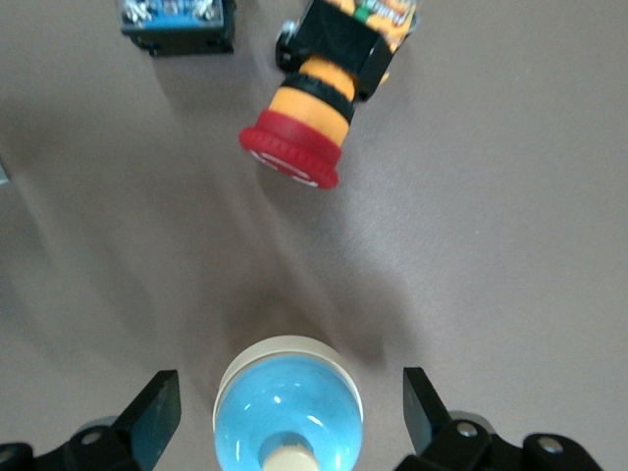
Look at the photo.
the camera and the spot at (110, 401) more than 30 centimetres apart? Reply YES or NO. NO
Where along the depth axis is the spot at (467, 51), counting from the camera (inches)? approx. 6.0 inches
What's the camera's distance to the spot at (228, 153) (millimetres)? approx. 152 millimetres
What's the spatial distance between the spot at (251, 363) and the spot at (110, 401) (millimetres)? approx. 69 millimetres
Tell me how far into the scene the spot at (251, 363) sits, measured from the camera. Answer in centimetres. approx. 14.8 centimetres
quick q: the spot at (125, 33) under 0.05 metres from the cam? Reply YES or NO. NO
